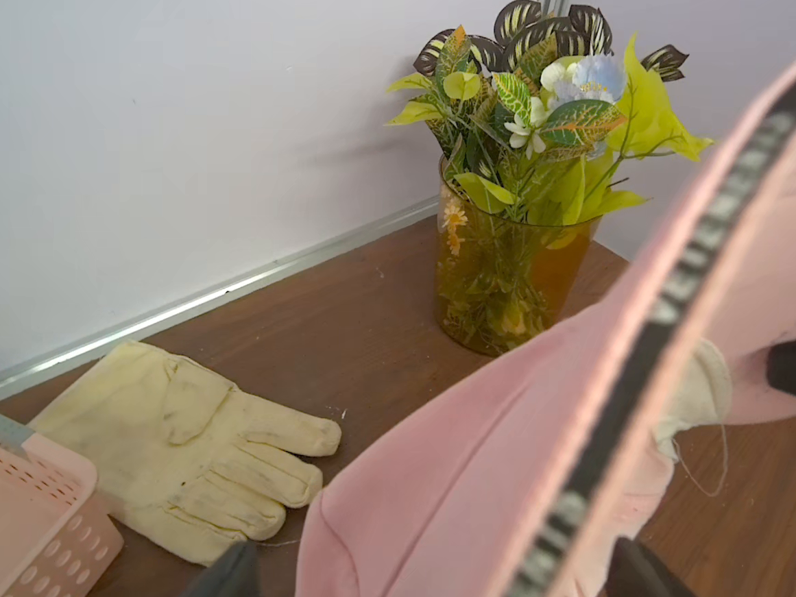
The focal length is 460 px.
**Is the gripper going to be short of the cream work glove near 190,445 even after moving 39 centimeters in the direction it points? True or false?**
False

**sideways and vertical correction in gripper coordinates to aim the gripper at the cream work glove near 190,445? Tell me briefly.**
You'd move 19.5 centimeters to the left and 19.1 centimeters down.

